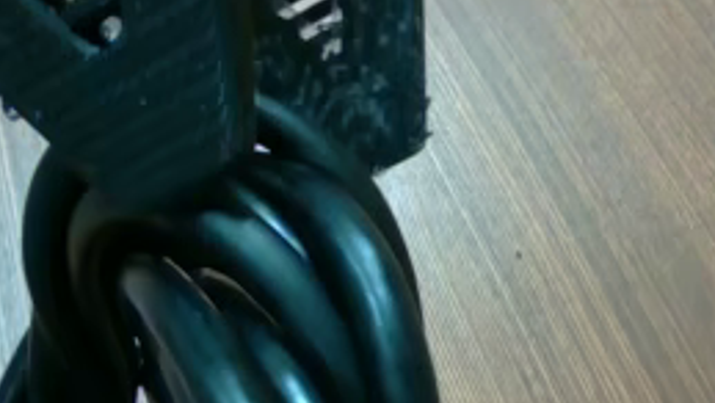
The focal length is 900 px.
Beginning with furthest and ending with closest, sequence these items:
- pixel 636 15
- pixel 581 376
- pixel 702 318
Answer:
pixel 636 15 > pixel 702 318 > pixel 581 376

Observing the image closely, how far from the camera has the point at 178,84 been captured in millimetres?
80

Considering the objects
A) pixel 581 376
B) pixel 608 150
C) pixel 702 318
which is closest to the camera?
pixel 581 376

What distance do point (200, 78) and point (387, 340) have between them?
3.1 cm

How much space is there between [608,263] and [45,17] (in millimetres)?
349

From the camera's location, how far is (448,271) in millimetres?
385

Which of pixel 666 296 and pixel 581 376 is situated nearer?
pixel 581 376

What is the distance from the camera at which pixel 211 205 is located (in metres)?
0.092

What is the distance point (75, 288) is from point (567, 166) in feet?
1.127

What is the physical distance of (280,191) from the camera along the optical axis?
0.092 m

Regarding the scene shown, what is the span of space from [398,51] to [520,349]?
25.0 centimetres

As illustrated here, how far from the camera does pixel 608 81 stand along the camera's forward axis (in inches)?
18.34

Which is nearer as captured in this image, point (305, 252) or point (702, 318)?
point (305, 252)

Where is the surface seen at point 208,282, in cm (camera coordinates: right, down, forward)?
(-1.5, 0.8, 9.3)

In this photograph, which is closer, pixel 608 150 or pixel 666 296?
pixel 666 296

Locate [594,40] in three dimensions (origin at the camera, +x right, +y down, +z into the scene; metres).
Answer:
(0.127, -0.086, 0.483)

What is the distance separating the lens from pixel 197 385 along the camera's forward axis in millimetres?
83

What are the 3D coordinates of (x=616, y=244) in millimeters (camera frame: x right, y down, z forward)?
(118, 20, 405)

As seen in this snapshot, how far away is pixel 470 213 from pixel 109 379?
29.3 centimetres

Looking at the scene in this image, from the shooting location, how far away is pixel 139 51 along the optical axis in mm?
80

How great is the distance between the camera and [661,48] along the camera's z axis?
19.16 inches

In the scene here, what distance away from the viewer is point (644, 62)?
47.8cm

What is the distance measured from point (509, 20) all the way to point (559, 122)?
0.236 feet
